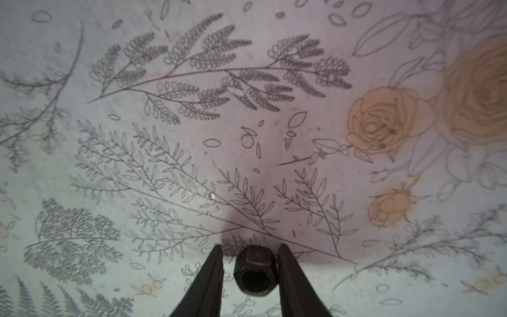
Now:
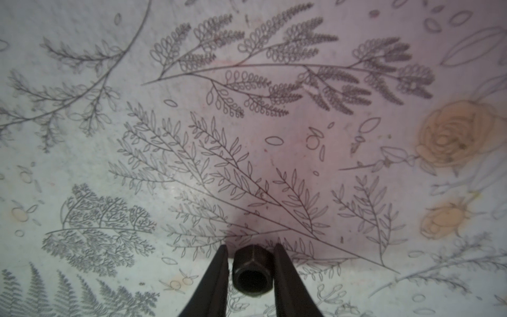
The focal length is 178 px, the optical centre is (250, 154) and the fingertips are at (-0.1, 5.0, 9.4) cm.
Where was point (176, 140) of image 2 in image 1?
[124, 150]
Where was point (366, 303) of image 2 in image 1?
[331, 297]
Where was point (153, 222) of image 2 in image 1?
[116, 229]
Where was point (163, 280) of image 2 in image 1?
[134, 285]
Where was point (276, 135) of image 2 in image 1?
[212, 137]
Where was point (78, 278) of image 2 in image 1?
[59, 288]
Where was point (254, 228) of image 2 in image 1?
[209, 229]
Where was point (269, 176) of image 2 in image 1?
[214, 177]
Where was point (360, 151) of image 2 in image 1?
[294, 145]
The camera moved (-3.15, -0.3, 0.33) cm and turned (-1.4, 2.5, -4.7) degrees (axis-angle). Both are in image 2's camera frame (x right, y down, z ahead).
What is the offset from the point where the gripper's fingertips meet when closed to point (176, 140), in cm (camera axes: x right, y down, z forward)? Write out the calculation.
Match in image 1: (124, 150)
Lens distortion: small
With the camera's turn undone = (124, 150) rotated by (1.4, -2.5, 4.7) degrees = (113, 134)
Shift in x = 113 - 176 = -63 px
Pixels from centre = 113 - 250 = -137 px
Depth = (focal length × move right - pixels from centre × move ahead) / shift = (178 × (-3.15) - (-137) × 0.33) / (-63) = (-560.7 - (-45.21)) / (-63) = -515.49 / (-63) = 8.2 cm
Right of the camera = (x - centre x) × depth / focal length = (176 - 250) × 8.2 / 178 = -3.4 cm
Down from the camera = (y - centre y) × depth / focal length = (140 - 154) × 8.2 / 178 = -0.6 cm
Offset = (right, down, depth) - fingertips = (-3.4, -0.6, 8.2) - (-0.1, 5.0, 9.4) = (-3.3, -5.6, -1.2) cm
Is that point where the fingertips would close? no
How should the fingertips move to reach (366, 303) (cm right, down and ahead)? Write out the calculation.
Match in image 1: (331, 297)
Lens distortion: small
With the camera's turn undone = (331, 297) rotated by (1.4, -2.5, 4.7) degrees = (309, 293)
Shift in x = 309 - 366 = -57 px
Pixels from centre = 309 - 250 = 59 px
Depth = (focal length × move right - pixels from centre × move ahead) / shift = (178 × (-3.15) - 59 × 0.33) / (-57) = (-560.7 - 19.47) / (-57) = -580.17 / (-57) = 10.2 cm
Right of the camera ≈ 6.7 cm
Down from the camera ≈ 8.0 cm
Offset = (right, down, depth) - fingertips = (6.7, 8.0, 10.2) - (-0.1, 5.0, 9.4) = (6.8, 3.0, 0.8) cm
Is that point where the fingertips would close? no
